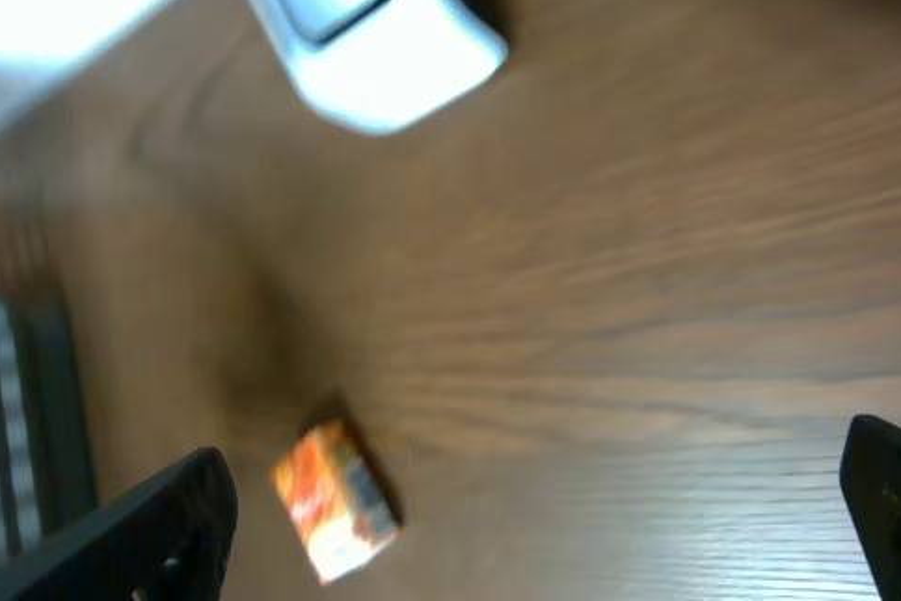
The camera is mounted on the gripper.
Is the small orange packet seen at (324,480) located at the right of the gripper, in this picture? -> Nope
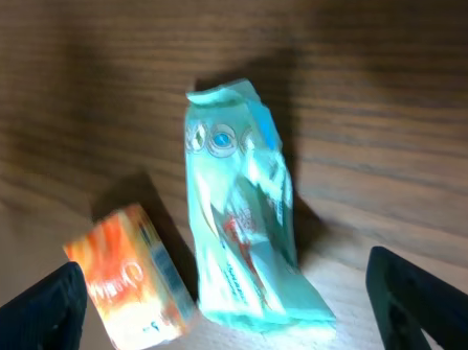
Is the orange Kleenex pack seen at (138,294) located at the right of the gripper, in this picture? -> Nope
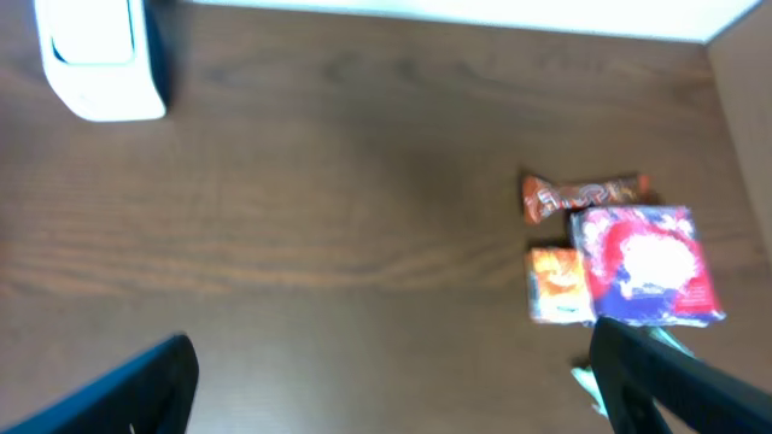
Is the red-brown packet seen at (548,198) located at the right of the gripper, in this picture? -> Yep
